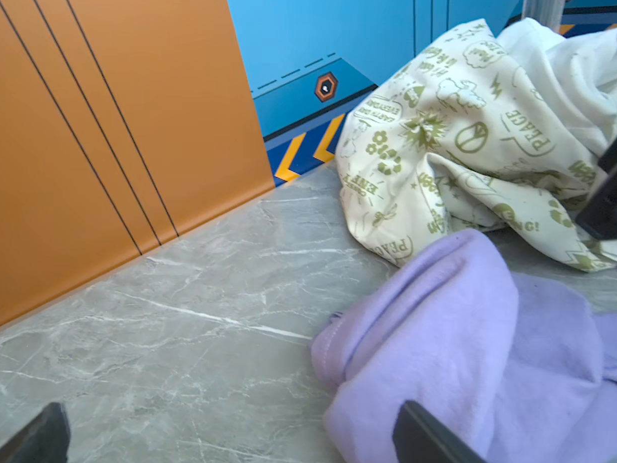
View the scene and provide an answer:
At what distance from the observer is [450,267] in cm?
21.8

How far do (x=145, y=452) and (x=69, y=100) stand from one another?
0.421 m

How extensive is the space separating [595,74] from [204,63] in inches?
17.03

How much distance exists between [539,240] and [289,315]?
240 mm

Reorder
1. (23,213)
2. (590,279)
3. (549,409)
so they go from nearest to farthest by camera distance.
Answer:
1. (549,409)
2. (590,279)
3. (23,213)

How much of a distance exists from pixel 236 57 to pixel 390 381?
471mm

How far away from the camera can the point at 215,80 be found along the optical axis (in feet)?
1.646

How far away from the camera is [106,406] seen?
0.326 m

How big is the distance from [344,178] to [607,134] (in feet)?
0.777

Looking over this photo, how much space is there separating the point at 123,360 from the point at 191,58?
401 millimetres

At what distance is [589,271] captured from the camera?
1.178ft

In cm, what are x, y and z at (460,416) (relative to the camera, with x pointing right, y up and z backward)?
(7.4, -8.8, -19.2)

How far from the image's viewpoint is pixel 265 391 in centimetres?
32.2

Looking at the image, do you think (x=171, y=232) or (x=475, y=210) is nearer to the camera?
(x=475, y=210)

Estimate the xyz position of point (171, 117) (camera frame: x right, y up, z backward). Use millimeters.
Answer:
(-213, 166, -489)

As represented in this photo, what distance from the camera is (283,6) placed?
51.1 centimetres

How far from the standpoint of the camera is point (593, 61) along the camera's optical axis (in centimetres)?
35.0

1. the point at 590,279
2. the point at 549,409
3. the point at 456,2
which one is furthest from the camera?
the point at 456,2

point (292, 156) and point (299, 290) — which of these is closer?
point (299, 290)

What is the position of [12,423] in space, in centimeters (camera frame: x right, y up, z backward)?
(-33.7, -20.8, -32.3)

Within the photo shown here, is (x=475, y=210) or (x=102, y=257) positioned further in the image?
(x=102, y=257)

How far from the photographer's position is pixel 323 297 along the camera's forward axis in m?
0.398

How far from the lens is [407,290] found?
230 millimetres
